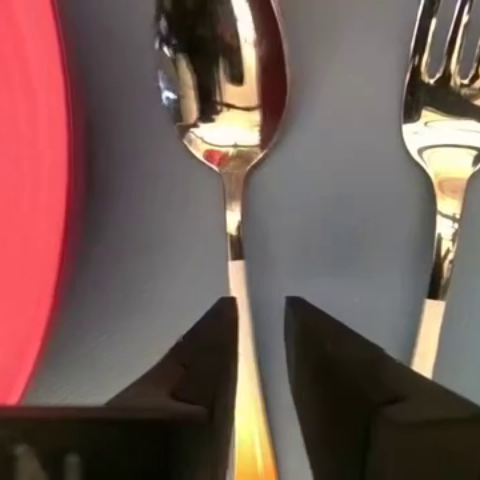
Query: Suppose the fork at x=460, y=104 stays put and the spoon at x=220, y=46 gets nudged away from it. Seen from the camera, does the spoon at x=220, y=46 slide right or left?
Result: left
Query: Which direction, left or right as seen by the camera, moves the fork at x=460, y=104 horizontally farther from the spoon at x=220, y=46?
Result: right
